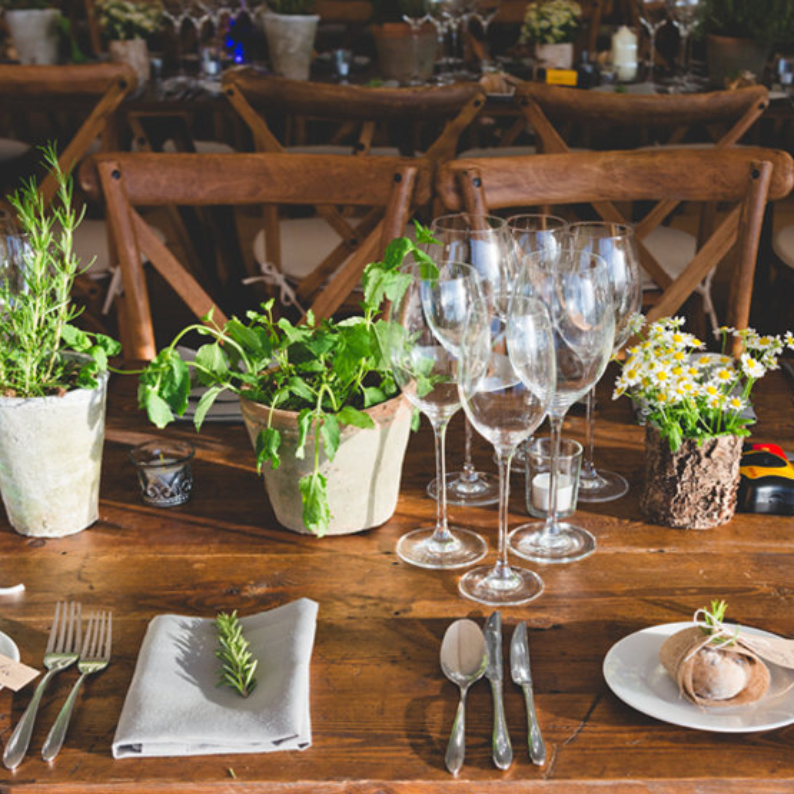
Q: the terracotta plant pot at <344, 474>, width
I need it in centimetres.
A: 10.6 centimetres
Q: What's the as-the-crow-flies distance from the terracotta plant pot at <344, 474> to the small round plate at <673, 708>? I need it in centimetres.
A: 34.1 centimetres
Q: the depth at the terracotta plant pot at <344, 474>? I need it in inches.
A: 56.4 inches
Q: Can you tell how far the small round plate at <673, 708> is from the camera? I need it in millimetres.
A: 1221 millimetres
